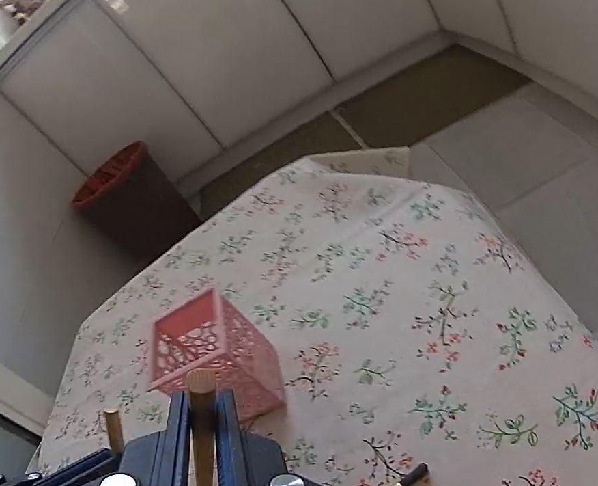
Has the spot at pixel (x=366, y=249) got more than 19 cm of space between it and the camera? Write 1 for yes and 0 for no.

1

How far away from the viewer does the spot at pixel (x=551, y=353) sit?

Somewhere near 26.6 cm.

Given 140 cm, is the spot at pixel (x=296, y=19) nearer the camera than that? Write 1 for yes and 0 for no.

1

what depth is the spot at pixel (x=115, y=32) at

Somewhere near 98.4 cm.

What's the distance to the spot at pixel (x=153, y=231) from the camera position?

107.9 cm from the camera.

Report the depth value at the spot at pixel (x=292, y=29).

Approximately 109.9 cm.

